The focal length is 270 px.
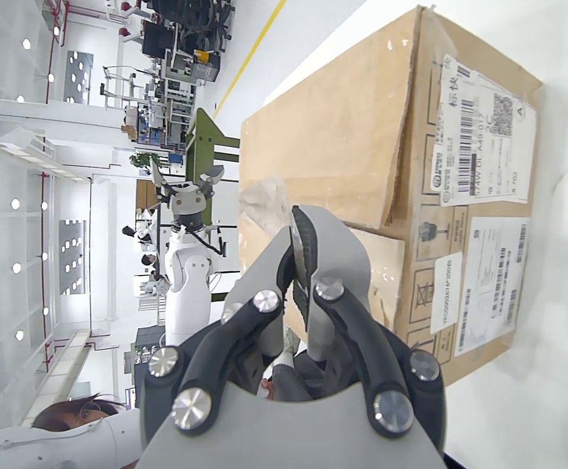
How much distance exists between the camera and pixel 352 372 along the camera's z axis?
0.07m

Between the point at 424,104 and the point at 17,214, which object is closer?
the point at 424,104

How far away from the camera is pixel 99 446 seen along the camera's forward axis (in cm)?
42.5

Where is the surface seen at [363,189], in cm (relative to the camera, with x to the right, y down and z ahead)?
(4.8, -2.8, 16.5)

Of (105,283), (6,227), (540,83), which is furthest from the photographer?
(105,283)

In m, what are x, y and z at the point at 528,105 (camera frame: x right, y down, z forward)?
(0.188, -0.100, 0.179)

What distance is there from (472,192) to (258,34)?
3.24 metres

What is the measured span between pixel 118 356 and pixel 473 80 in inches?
285.06

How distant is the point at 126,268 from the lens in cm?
608.6

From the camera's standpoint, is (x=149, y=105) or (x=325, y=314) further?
(x=149, y=105)

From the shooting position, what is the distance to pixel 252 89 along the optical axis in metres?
2.81

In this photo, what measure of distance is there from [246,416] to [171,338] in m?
0.58

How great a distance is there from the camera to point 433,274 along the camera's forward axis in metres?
0.16

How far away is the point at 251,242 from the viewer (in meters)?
0.36

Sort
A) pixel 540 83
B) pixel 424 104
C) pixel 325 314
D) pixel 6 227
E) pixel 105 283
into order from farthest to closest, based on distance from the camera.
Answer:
pixel 105 283
pixel 6 227
pixel 540 83
pixel 424 104
pixel 325 314

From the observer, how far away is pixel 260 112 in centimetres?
32.3

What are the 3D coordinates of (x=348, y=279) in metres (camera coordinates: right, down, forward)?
(0.022, 0.016, 0.095)

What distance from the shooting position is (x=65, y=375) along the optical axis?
5.19 metres

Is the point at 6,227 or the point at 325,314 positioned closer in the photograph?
the point at 325,314

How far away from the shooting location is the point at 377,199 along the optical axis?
0.509 ft

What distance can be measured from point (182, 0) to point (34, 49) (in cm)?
397.5

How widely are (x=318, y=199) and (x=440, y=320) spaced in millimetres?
123

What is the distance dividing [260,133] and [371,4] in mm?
266
